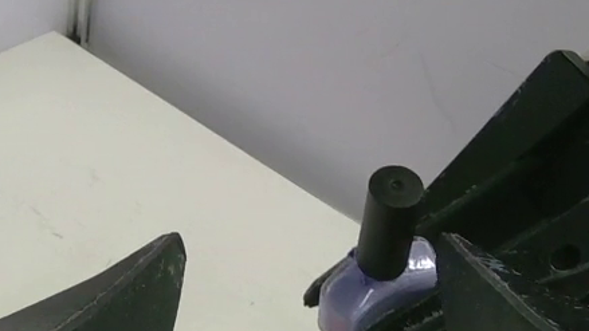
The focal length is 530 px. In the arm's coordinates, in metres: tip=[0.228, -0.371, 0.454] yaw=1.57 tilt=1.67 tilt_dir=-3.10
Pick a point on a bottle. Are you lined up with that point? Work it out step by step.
Bottle: pixel (383, 286)
Spot straight below the gripper: below the picture
Error right in the picture ≈ 0.027 m
Error up in the picture ≈ -0.003 m
Picture right, in the arm's axes = (cos(yaw), sin(yaw)) = (cos(1.57), sin(1.57)) = (0.001, 1.000)
Picture up, in the arm's axes = (-sin(yaw), cos(yaw)) = (-1.000, 0.001)
Move = error right · picture right + error up · picture up = 0.027 · (0.001, 1.000) + (-0.003) · (-1.000, 0.001) = (0.003, 0.027) m
Target = tip + move = (0.228, -0.371) + (0.003, 0.027) = (0.231, -0.344) m
Distance to move = √(0.003² + 0.027²) = 0.027 m
Lined up (within 0.02 m)? 0.027 ≥ 0.02, so no
